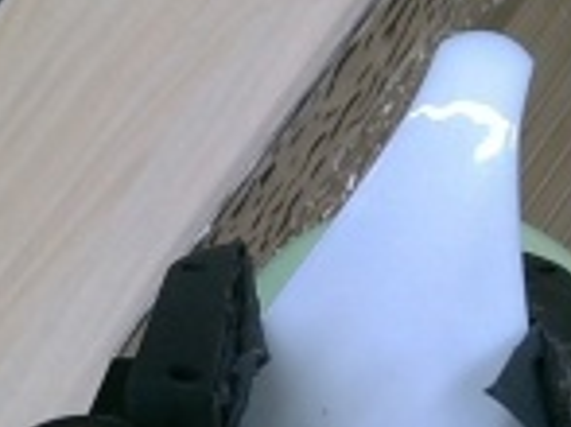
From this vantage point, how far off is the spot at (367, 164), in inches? 14.8 inches
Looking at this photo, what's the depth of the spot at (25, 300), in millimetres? 391 millimetres
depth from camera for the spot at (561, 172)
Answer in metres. 0.356 metres
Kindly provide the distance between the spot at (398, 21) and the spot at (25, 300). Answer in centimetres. 20.9 centimetres
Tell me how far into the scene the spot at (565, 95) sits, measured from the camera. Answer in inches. 14.3 inches
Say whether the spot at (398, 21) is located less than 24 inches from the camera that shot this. Yes
